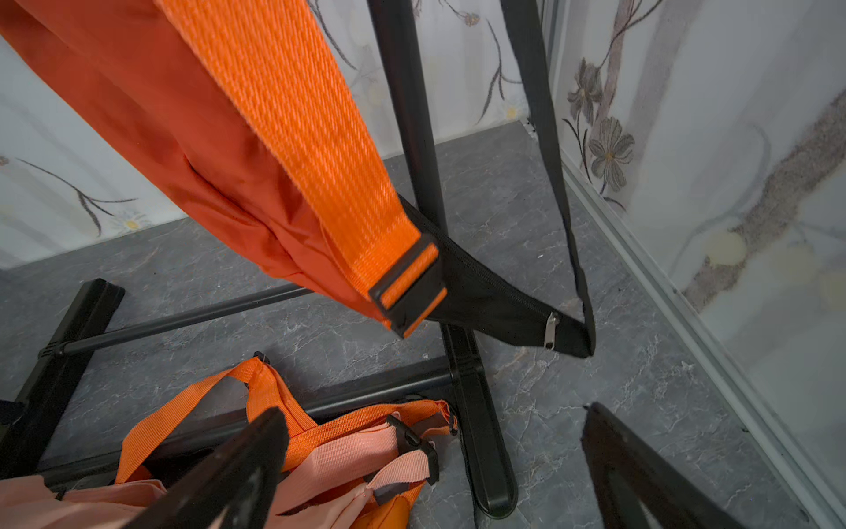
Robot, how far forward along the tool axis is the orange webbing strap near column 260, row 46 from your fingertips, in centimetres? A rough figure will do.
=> 6 centimeters
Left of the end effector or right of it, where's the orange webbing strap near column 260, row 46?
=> left
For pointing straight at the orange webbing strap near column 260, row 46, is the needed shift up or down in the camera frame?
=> up
